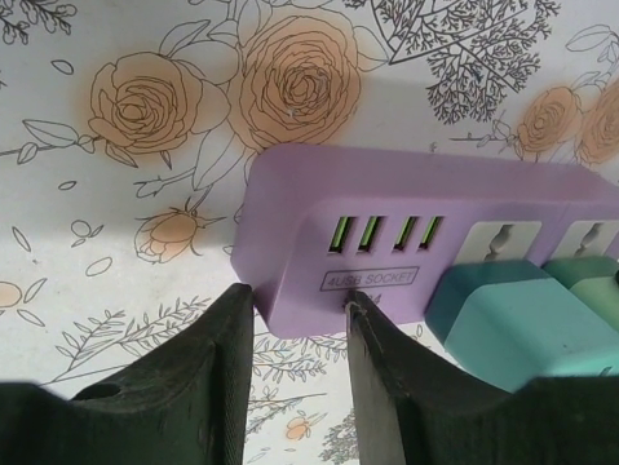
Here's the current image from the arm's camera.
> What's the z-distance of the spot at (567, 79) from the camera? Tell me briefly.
The camera is 185 millimetres from the spot at (567, 79).
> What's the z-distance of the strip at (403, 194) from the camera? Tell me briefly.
The camera is 138 millimetres from the strip at (403, 194).
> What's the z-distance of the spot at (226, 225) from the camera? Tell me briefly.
The camera is 154 millimetres from the spot at (226, 225).
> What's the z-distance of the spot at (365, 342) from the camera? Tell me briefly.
The camera is 106 millimetres from the spot at (365, 342).
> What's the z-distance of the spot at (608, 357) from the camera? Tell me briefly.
The camera is 142 millimetres from the spot at (608, 357).
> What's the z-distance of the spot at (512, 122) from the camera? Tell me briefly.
The camera is 184 millimetres from the spot at (512, 122).
